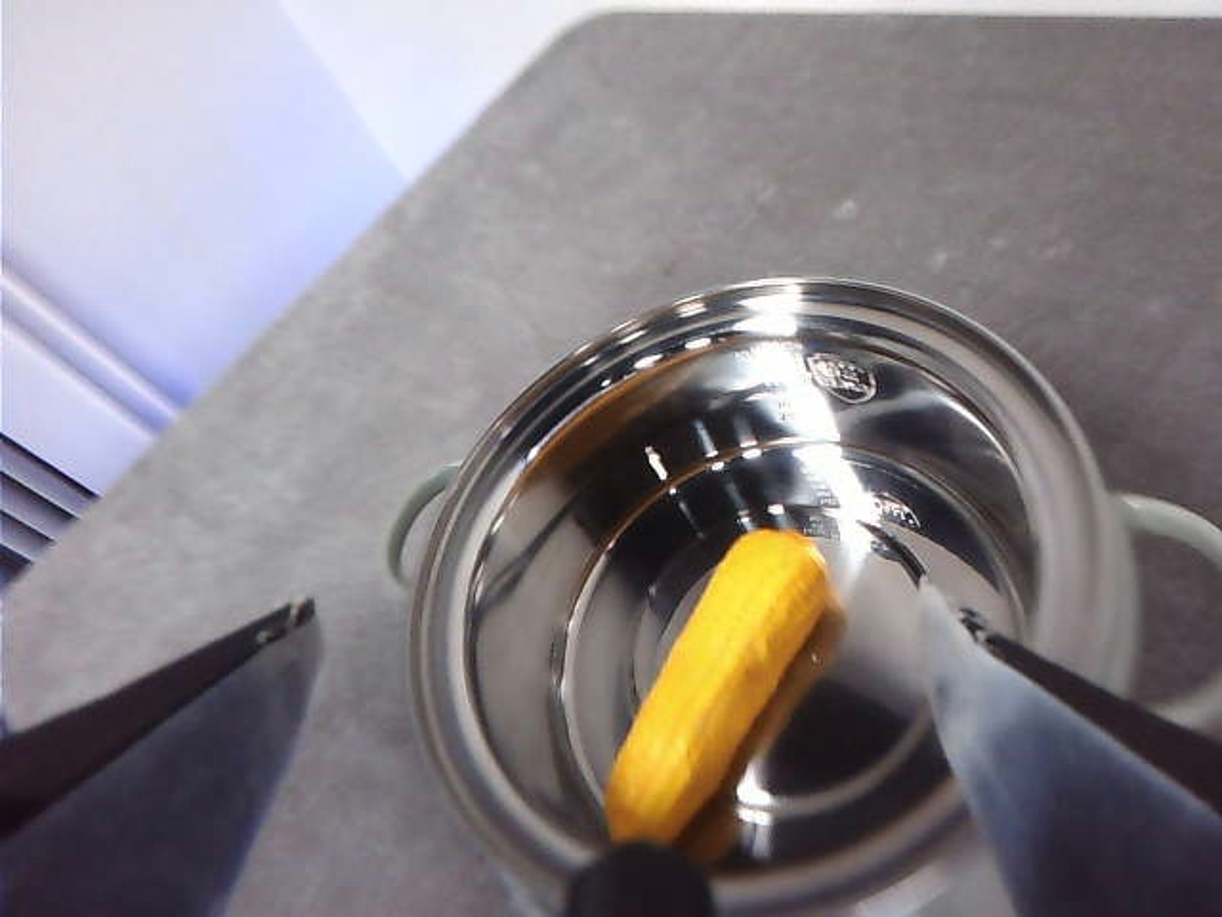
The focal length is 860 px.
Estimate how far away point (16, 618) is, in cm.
64.6
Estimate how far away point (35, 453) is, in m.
1.24
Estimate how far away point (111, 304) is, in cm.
121.6
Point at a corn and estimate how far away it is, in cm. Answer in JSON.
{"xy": [766, 597], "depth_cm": 32.5}
